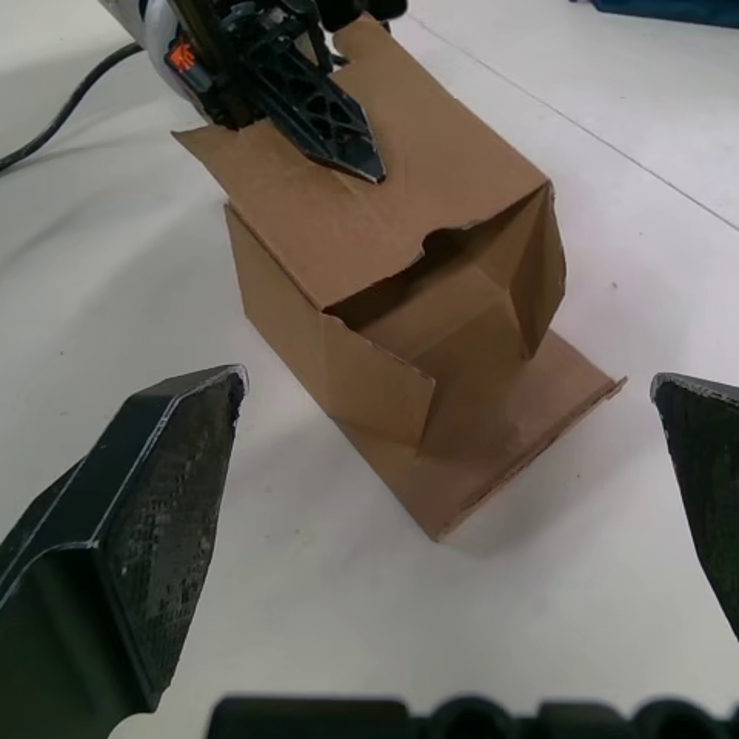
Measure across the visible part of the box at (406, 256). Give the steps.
Actual size ≈ 11.6 cm
Edge pixels: (283, 357), (524, 160)
Size in the image = sqrt((524 - 283)^2 + (357 - 160)^2) = 311 px
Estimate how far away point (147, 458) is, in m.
0.066
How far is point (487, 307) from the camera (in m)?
0.266
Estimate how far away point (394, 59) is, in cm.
23.6
